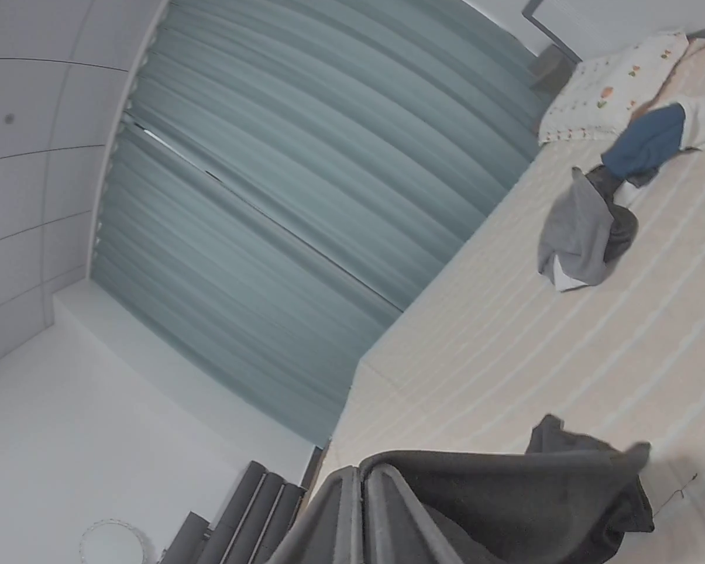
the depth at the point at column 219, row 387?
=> ~256 cm.
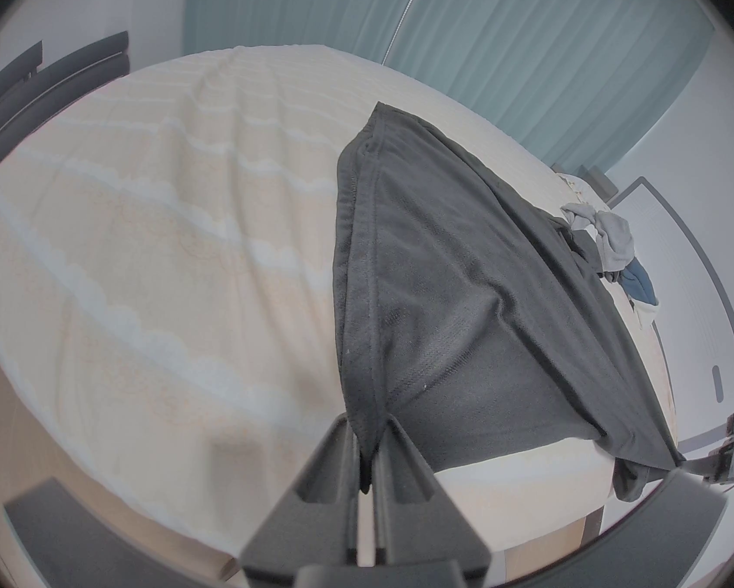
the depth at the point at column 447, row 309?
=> ~13 cm.
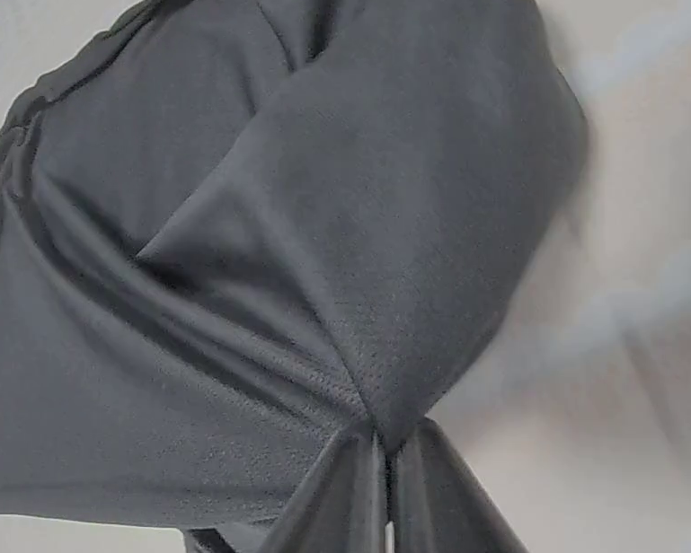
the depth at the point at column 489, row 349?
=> ~15 cm.
